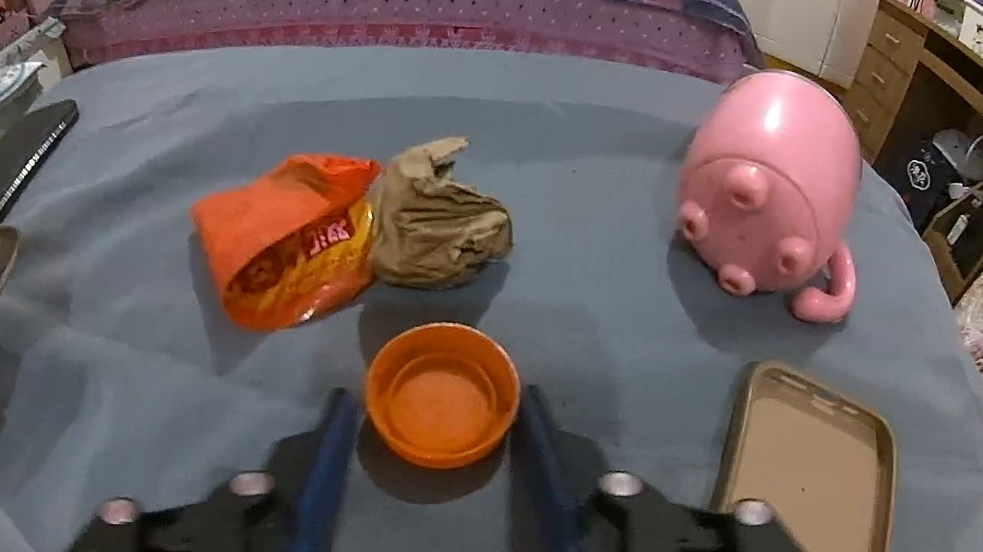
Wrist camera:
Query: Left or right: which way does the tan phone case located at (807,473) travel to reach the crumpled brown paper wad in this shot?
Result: left
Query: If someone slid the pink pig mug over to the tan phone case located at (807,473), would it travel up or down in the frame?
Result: down
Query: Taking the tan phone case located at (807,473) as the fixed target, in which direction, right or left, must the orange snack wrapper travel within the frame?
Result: right
